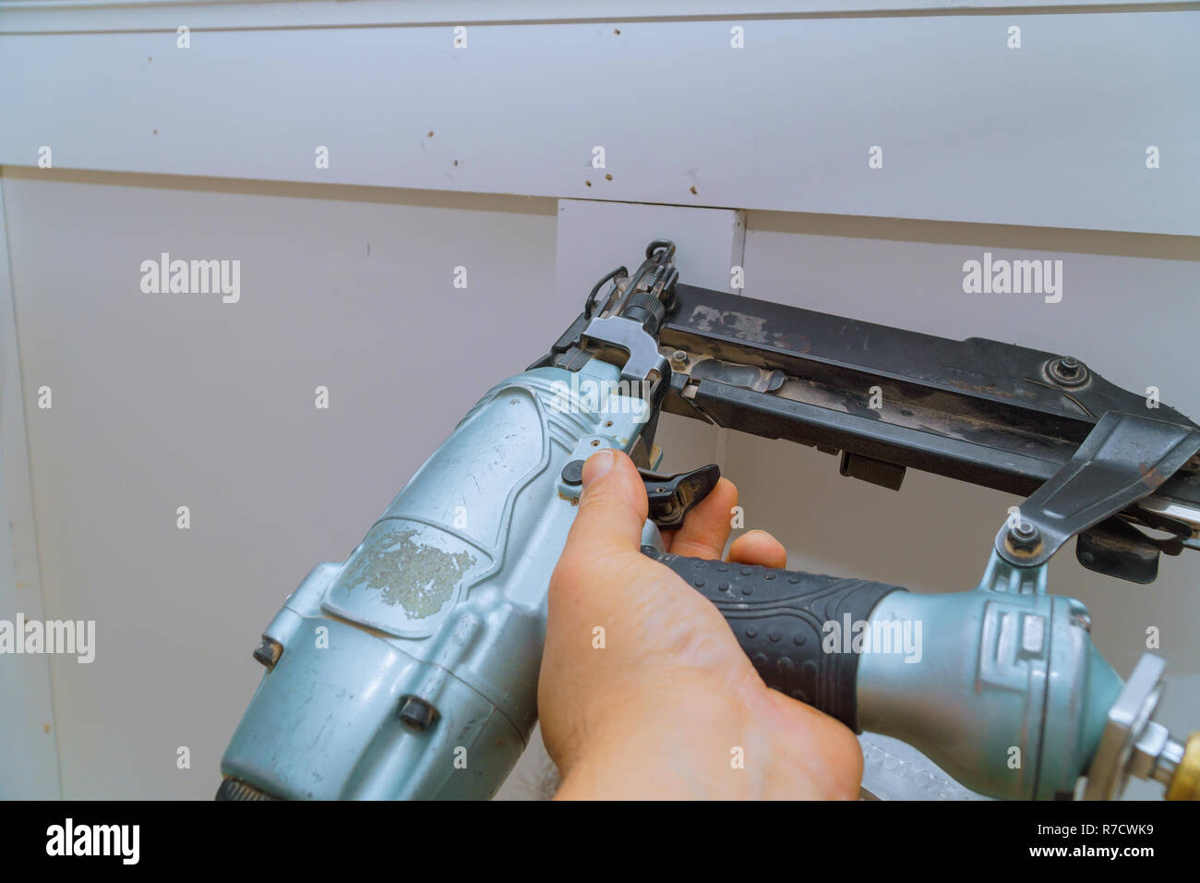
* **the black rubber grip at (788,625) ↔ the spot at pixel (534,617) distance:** 9 centimeters
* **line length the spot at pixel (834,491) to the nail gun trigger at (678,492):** 14 centimeters
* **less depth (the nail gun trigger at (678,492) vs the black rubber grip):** the black rubber grip
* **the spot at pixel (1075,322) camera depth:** 41 centimeters
